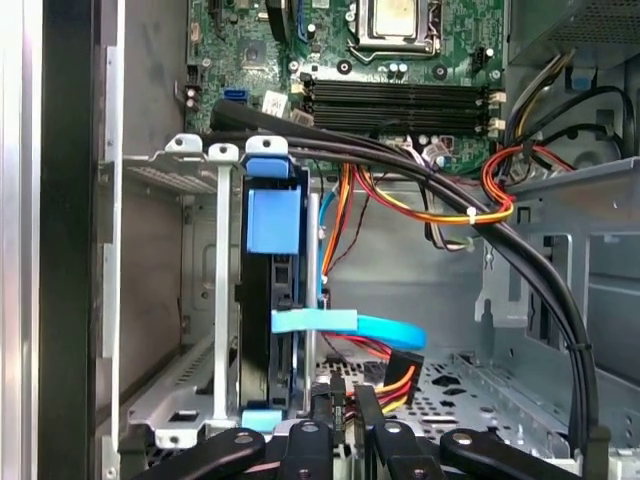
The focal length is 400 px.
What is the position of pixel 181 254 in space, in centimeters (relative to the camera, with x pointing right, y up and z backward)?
(-11.0, -0.7, -31.2)

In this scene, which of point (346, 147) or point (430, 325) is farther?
point (430, 325)

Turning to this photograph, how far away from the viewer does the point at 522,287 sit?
26.8 cm

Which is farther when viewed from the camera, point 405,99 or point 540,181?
point 405,99

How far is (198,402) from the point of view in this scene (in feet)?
0.621

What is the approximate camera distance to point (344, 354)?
0.318 m

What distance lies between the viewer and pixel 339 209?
0.814 feet

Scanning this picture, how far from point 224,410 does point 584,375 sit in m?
0.169

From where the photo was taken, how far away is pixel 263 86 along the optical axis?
0.302 meters

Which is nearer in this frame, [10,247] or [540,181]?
[540,181]

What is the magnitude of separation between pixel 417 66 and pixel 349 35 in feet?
0.190

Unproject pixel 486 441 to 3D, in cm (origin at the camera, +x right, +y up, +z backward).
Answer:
(4.2, -5.0, -10.0)

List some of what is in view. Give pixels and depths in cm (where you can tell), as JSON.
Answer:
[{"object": "blue ribbon cable", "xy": [350, 324]}, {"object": "disk", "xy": [272, 301], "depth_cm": 16.9}]

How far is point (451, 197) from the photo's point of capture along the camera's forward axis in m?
0.240

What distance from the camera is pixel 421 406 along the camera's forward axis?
9.26 inches

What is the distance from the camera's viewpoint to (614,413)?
0.191 meters

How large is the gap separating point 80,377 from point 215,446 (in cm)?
7.9

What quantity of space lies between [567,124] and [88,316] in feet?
1.181
